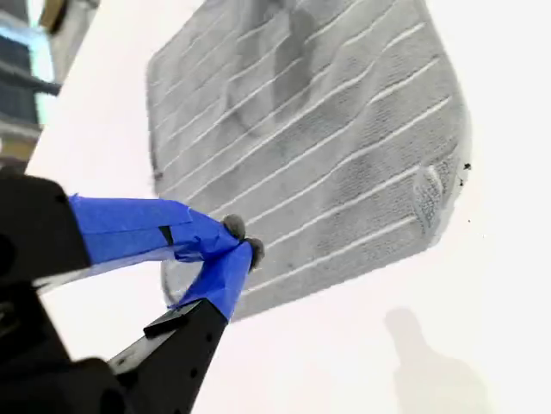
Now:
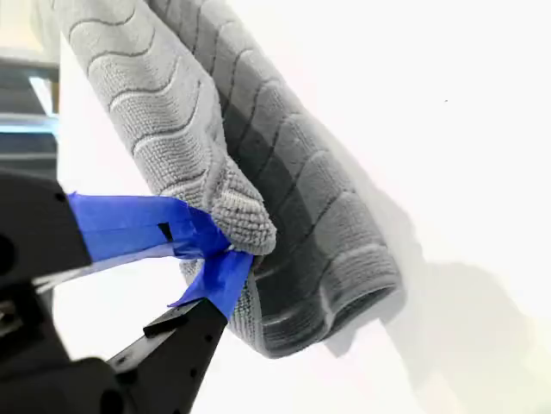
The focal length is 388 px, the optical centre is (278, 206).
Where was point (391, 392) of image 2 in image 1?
[271, 383]
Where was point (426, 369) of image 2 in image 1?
[296, 373]
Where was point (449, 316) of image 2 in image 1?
[319, 344]
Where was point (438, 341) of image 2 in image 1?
[308, 358]
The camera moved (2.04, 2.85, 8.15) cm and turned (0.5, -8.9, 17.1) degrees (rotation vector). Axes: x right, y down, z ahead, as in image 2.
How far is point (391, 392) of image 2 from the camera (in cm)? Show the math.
In image 1: (271, 383)
Lens distortion: small
Corrected for the turn = (271, 383) rotated by (-0.5, 8.9, -17.1) degrees = (385, 376)
Parallax in y = 376 − 392 = -16 px
Pixels from centre = 376 − 206 = 170 px
Depth = (focal length × move down − pixels from centre × move ahead) ÷ parallax = (388 × 2.85 − 170 × 8.15) ÷ (-16) = (1105.8 − 1385.5) ÷ (-16) = -279.7 ÷ (-16) = 17.5 cm
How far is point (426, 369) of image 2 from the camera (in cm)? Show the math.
In image 1: (296, 373)
Lens distortion: small
Corrected for the turn = (296, 373) rotated by (-0.5, 8.9, -17.1) degrees = (408, 360)
Parallax in x = 408 − 426 = -18 px
Pixels from centre = 408 − 278 = 130 px
Depth = (focal length × move right − pixels from centre × move ahead) ÷ parallax = (388 × 2.04 − 130 × 8.15) ÷ (-18) = (791.52 − 1059.5) ÷ (-18) = -267.98 ÷ (-18) = 14.9 cm
